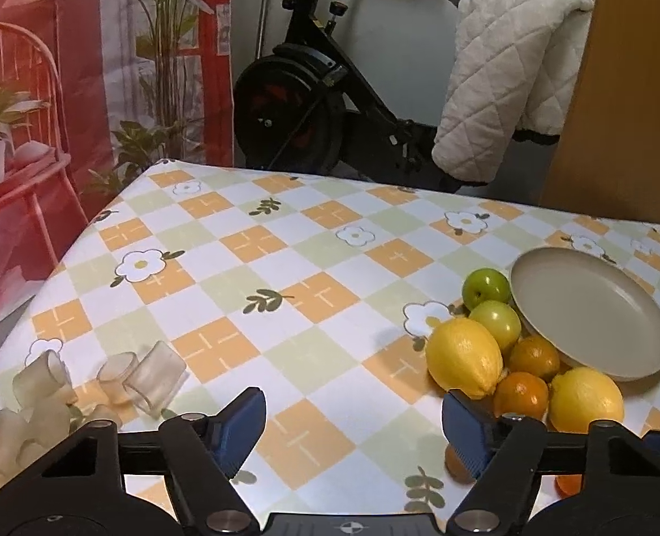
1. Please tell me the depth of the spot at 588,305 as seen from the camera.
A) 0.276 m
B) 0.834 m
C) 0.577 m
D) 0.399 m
D)
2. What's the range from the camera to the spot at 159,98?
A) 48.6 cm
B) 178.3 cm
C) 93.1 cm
C)
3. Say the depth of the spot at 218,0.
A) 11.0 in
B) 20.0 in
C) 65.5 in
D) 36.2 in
D)
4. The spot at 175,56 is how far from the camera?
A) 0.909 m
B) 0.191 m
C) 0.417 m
A)
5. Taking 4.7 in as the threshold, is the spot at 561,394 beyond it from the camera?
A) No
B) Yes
B)
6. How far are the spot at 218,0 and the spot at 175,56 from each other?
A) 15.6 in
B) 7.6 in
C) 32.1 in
B)
